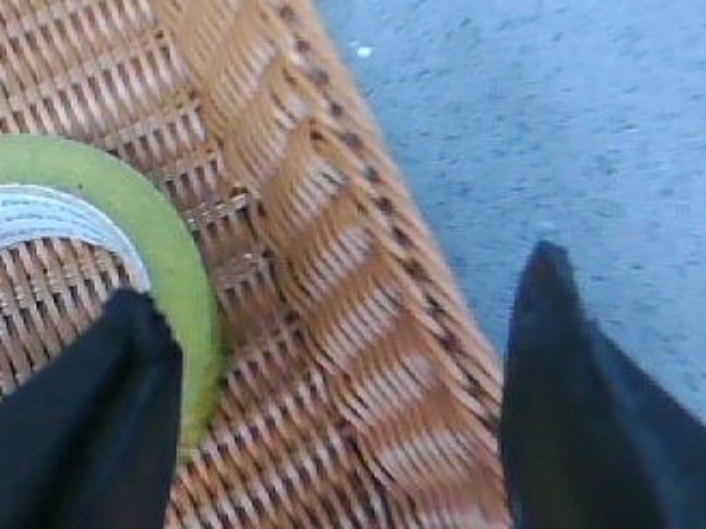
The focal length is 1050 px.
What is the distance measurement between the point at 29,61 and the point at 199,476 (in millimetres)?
148

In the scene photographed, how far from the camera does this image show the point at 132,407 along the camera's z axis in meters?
0.10

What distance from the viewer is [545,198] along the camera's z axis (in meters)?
0.36

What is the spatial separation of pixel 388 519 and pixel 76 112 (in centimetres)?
16.3

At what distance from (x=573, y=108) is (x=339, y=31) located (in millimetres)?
88

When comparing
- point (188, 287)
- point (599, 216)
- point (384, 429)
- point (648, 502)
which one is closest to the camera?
point (648, 502)

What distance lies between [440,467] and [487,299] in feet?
0.25

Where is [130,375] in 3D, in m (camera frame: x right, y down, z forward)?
(-0.021, 0.010, 0.102)

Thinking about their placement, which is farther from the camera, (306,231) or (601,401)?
(306,231)

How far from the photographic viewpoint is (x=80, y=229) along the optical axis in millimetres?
296

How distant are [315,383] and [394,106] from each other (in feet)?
0.33

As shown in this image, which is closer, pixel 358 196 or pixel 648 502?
pixel 648 502

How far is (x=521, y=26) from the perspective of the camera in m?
0.37

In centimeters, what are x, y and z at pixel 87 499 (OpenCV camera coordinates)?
(-2.1, 1.9, 8.9)

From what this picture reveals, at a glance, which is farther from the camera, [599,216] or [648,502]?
[599,216]

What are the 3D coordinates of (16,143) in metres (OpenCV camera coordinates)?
(-0.094, -0.034, 0.293)

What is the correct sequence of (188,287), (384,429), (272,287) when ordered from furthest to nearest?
(272,287) > (384,429) > (188,287)

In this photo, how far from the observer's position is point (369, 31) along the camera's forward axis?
0.37 meters

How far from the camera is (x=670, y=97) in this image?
36.7cm

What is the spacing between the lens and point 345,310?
0.31 m

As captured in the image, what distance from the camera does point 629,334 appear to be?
1.145 feet

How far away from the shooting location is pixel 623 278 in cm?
35.3

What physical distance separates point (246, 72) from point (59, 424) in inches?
9.34
